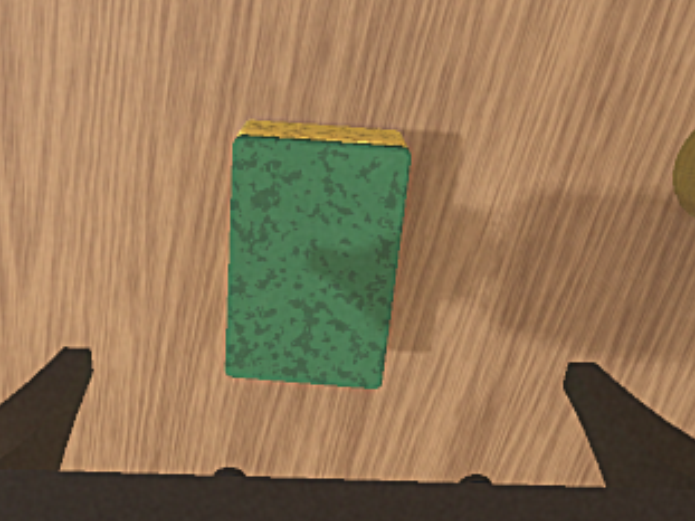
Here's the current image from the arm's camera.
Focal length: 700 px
Operator: How far does the sponge @ (313,251) lie from the point of view of this shot? Measure in m.
Robot: 0.228 meters from the camera.
Operator: How far would I have to move to get from the sponge @ (313,251) to the spot at pixel (461,72) in a straight line? Measure in m.
Robot: Roughly 0.079 meters in a straight line.
Operator: Depth estimate for the spot at pixel (490,278), please. Measure in m.
Robot: About 0.270 meters from the camera.
Operator: Check which of the spot at pixel (365,3) and the spot at pixel (141,421) is farther from the camera.
Robot: It's the spot at pixel (141,421).
Operator: Estimate the distance between the camera and the spot at pixel (461,72). Measure in m.
Robot: 0.243 meters or so.
